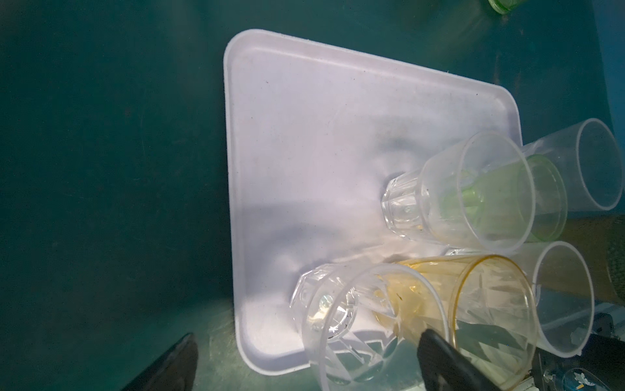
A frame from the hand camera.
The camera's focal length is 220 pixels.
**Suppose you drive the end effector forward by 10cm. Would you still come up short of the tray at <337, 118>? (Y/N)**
Y.

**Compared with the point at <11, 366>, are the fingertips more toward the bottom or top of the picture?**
Top.

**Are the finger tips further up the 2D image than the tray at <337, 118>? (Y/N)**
N.

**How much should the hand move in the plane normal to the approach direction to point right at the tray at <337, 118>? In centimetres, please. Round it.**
Right 3cm, up 7cm.

